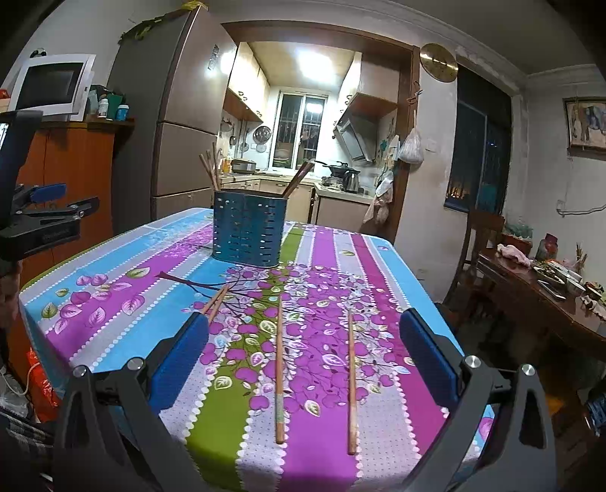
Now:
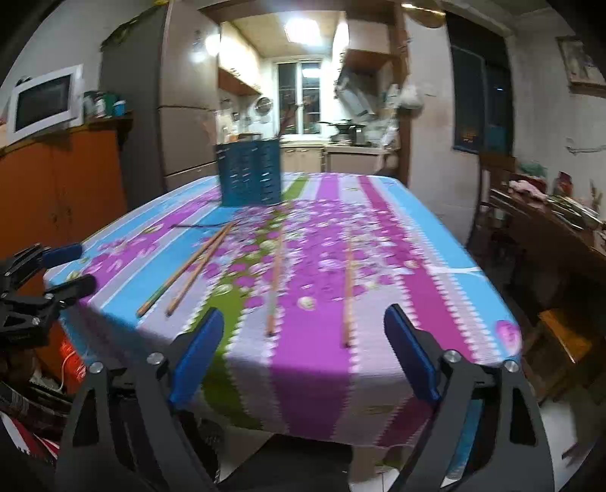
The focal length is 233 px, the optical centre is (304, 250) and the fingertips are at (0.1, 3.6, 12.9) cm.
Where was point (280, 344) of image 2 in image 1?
[289, 452]
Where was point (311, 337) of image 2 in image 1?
[319, 445]
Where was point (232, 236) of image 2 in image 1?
[227, 306]
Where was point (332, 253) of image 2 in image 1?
[334, 346]
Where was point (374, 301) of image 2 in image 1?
[375, 407]
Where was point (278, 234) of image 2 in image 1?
[276, 312]
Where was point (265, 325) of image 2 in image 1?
[273, 431]
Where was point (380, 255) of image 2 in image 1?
[380, 350]
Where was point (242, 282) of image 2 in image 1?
[243, 375]
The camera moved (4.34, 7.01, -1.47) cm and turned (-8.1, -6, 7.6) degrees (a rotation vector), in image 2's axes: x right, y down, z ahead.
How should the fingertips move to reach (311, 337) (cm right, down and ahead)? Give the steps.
Same point in image 1: (319, 445)
Lens distortion: too large to triangulate
Depth by eye ≈ 17.9 cm
Right of the camera ≈ 0.5 cm
Down from the camera ≈ 7.0 cm
From the fingertips = (right, down, depth) - fingertips = (0.5, 7.0, 17.9) - (0.1, 3.6, 12.9) = (0.4, 3.4, 5.0) cm
Is that point where the fingertips would close? no
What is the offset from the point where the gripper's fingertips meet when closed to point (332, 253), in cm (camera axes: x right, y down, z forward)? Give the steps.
Same point in image 1: (334, 346)
Lens distortion: too large to triangulate
Depth by eye ≈ 29.9 cm
Right of the camera = (x - centre x) · depth / focal length = (332 - 304) · 29.9 / 233 = 3.6 cm
Down from the camera = (y - centre y) · depth / focal length = (253 - 250) · 29.9 / 233 = 0.4 cm
From the fingertips = (right, down, depth) - fingertips = (3.6, 0.4, 29.9) - (0.1, 3.6, 12.9) = (3.5, -3.2, 17.0) cm
Is that point where the fingertips would close? no
